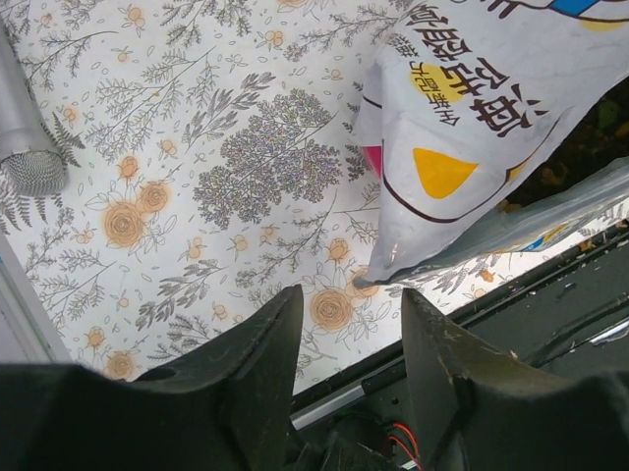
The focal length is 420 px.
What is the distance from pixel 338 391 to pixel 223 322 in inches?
5.01

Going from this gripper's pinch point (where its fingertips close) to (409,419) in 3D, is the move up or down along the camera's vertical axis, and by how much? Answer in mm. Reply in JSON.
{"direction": "down", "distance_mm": 148}

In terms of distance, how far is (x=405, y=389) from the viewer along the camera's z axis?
1.220 feet

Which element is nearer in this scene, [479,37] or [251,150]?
[479,37]

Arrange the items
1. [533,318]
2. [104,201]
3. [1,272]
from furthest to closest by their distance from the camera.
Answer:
[1,272]
[104,201]
[533,318]

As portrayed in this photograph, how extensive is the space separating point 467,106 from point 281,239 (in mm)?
255

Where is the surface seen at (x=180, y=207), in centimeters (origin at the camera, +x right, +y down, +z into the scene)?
(-12.7, -2.7, 42.1)

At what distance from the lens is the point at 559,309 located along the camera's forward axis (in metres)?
0.35

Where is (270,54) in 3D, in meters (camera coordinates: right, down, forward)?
(-0.040, -0.169, 0.400)

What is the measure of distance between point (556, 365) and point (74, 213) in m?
0.48

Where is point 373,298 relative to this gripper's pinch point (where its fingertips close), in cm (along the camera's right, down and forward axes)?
(4.2, 3.8, 23.6)

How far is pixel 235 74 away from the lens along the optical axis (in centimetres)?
40.7

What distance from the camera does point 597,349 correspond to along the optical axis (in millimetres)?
341

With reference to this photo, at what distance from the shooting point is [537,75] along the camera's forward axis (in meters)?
0.17

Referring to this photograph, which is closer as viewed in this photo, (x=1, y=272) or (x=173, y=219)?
(x=173, y=219)

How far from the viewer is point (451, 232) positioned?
0.489 ft

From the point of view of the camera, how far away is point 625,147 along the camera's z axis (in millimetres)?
228

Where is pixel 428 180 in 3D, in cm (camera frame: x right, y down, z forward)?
(4.3, -2.1, 15.7)

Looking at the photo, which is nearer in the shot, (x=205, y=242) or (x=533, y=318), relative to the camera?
(x=533, y=318)

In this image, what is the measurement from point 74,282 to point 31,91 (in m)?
0.20

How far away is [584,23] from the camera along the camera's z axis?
17.3 centimetres

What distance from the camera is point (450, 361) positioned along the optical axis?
7.7 centimetres

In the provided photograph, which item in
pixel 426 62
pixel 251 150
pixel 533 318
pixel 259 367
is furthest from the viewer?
pixel 251 150

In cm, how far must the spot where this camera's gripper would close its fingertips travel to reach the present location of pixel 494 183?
6.6

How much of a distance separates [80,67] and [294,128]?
0.740 feet

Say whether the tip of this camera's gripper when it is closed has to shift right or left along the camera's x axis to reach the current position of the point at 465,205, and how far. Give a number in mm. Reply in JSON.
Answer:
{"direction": "right", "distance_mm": 42}

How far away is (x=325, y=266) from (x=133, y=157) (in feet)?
0.71
